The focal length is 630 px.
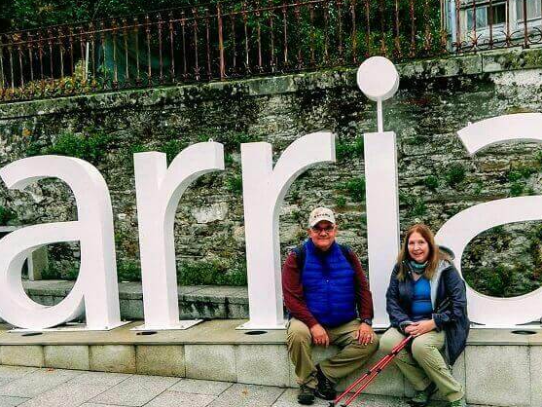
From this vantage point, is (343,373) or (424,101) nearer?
(343,373)

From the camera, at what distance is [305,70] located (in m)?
7.48

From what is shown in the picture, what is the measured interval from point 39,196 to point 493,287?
19.2ft

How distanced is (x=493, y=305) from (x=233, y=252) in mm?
3373

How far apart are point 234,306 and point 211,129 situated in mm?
2339

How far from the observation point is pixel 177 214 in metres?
7.88

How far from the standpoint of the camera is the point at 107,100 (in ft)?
26.8

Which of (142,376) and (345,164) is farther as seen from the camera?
(345,164)

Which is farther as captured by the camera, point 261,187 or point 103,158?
point 103,158

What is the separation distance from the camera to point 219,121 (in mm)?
7756

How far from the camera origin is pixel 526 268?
6608 millimetres

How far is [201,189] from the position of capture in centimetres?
778

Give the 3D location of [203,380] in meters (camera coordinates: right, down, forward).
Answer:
(-0.58, 1.53, 5.41)

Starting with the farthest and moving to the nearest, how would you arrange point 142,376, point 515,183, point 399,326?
point 515,183
point 142,376
point 399,326

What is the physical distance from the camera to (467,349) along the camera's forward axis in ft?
15.6

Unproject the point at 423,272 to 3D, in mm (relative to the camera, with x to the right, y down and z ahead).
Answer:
(1159, 523, 4774)

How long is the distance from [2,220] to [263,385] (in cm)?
510

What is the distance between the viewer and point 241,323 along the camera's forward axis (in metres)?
6.02

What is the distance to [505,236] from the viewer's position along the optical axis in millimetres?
6671

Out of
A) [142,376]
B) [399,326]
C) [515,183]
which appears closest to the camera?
[399,326]

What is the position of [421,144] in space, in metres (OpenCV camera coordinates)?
(1.64, -0.63, 6.96)

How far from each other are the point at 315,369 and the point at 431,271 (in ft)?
3.83

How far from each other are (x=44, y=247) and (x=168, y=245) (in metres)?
3.32
